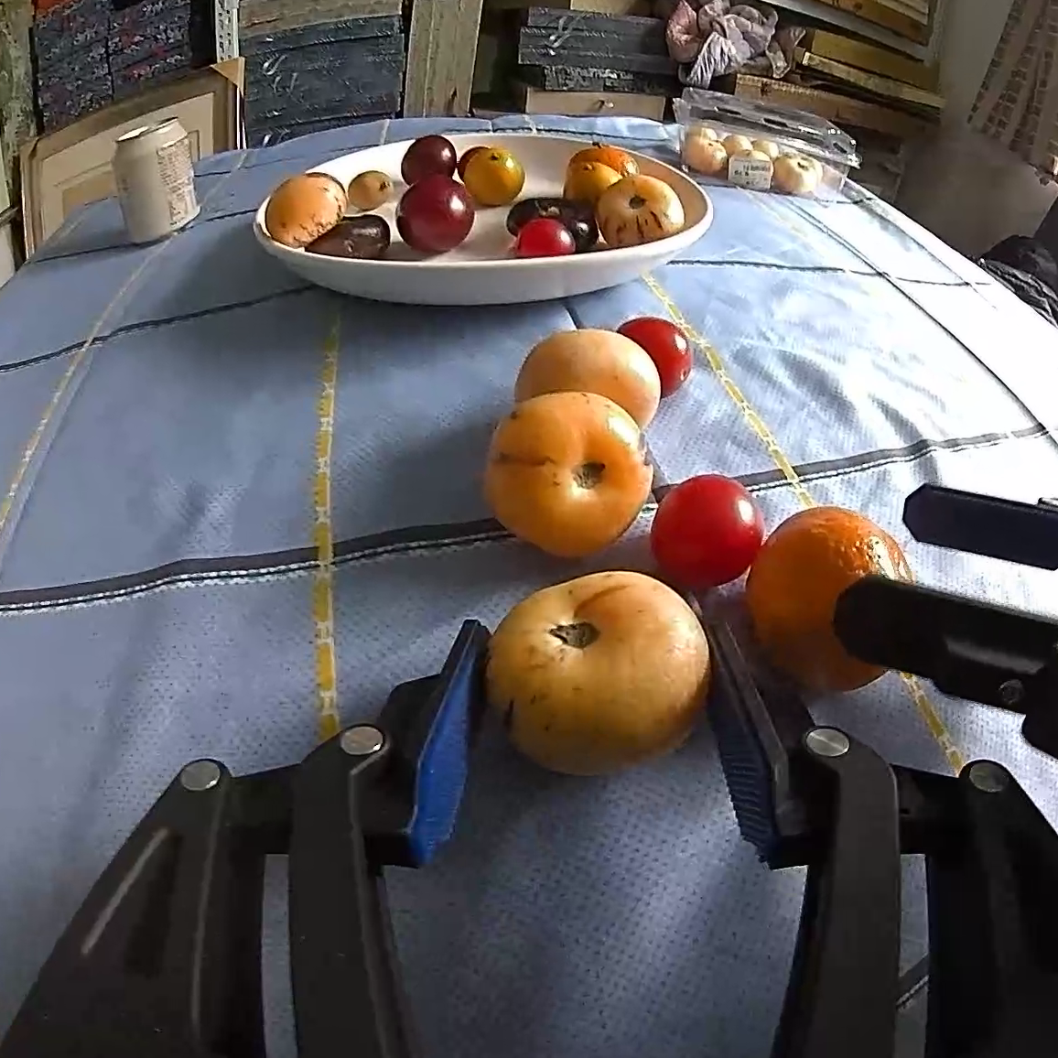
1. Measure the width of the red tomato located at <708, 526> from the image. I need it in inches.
1.2 inches
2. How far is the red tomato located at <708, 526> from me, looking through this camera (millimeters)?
146 millimeters
